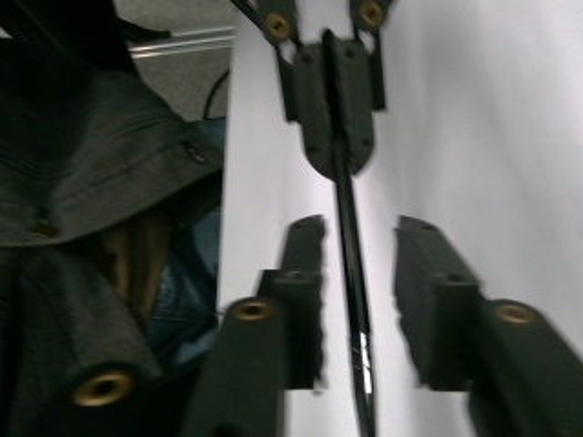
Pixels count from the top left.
Prompt: What distance is the spot at (569, 315) from the camera at? A rough figure will do.
Response: 16 cm

Prompt: What distance is the spot at (314, 110) from the camera at? A rough figure will do.
Response: 12 cm

Prompt: What distance is the spot at (132, 161) from the camera at? A rough figure will do.
Response: 29 cm

Prompt: What distance is the spot at (348, 115) from the camera at? A rough figure will do.
Response: 12 cm

Prompt: What distance is the spot at (75, 111) from the camera at? A rough figure will do.
Response: 30 cm

Prompt: What distance is the spot at (494, 241) from the camera at? A rough figure will do.
Response: 18 cm

